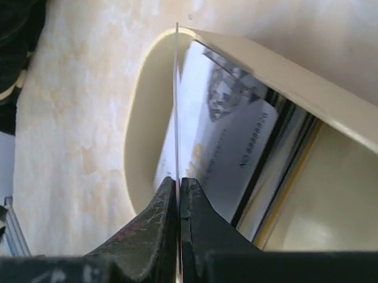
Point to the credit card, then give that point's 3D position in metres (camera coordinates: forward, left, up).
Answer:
[215,129], at (0.162, -0.011, 0.005)

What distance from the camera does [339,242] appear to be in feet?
0.49

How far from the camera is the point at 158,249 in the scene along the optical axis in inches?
3.19

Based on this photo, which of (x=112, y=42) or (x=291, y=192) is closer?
(x=291, y=192)

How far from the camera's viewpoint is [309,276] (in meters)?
0.03

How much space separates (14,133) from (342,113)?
0.68 m

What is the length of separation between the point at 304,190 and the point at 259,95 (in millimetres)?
50

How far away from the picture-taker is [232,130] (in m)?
0.15

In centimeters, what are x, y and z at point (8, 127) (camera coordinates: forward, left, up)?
(66.7, 31.5, 2.5)

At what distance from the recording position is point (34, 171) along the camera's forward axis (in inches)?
21.89

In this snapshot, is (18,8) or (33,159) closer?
(18,8)

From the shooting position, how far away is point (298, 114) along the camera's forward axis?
0.14 metres

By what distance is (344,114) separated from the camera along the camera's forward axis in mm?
108

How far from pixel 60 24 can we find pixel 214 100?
335 mm

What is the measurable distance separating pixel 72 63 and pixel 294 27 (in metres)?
0.29

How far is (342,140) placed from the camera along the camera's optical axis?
0.480ft

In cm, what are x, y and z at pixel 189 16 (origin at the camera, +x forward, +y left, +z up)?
(22.7, 0.0, 7.5)

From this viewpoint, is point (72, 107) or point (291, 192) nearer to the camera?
point (291, 192)
